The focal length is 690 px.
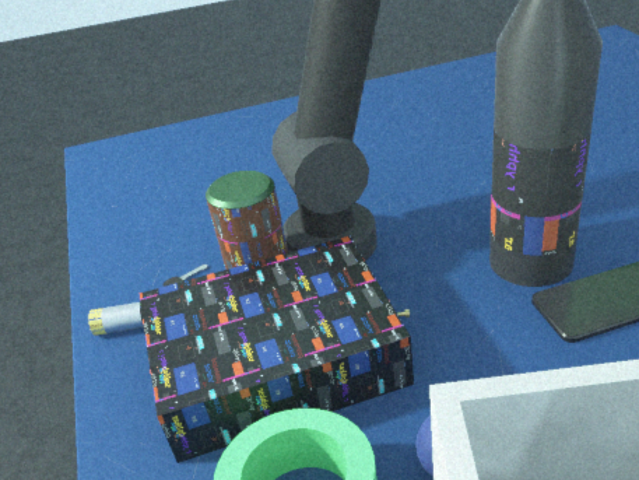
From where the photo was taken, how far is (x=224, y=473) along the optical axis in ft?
1.593

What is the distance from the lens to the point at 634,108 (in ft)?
3.161

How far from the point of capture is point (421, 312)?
668 millimetres

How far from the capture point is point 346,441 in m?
0.493

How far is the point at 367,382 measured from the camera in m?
0.572

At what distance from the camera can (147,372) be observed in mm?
652

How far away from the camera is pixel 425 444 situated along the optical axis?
0.485 m

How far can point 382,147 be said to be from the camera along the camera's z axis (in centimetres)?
95.7

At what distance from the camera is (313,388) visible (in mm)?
558
